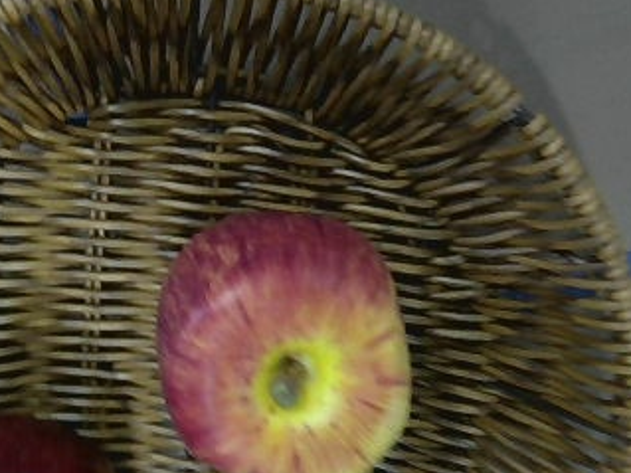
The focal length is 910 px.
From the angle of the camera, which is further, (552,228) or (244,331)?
(552,228)

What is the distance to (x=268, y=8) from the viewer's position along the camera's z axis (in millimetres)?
226

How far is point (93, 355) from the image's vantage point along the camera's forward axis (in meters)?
0.270

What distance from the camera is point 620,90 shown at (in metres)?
0.274

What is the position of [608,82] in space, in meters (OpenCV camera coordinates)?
(0.084, -0.045, 0.273)

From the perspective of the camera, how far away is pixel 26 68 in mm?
232

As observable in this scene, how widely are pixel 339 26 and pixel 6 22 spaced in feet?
0.268

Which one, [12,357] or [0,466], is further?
[12,357]

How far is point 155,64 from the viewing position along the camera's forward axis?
243mm

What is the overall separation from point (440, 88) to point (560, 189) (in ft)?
0.134

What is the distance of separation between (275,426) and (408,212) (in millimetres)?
86

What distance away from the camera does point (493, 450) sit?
0.947ft

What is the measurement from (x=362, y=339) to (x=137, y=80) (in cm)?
9.5

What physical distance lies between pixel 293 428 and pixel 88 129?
4.06 inches

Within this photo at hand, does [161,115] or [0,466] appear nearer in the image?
[0,466]

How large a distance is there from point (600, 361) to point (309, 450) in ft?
0.308

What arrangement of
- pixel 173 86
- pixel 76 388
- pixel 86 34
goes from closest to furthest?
pixel 86 34 < pixel 173 86 < pixel 76 388

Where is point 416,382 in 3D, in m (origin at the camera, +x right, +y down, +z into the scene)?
(0.030, 0.045, 0.285)

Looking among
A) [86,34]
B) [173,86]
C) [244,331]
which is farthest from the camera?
[173,86]

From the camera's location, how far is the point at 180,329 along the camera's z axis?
8.23 inches

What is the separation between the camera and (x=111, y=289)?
0.876 feet

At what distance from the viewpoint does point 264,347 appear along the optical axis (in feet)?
0.688

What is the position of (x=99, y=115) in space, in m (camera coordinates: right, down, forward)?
(-0.061, -0.034, 0.252)
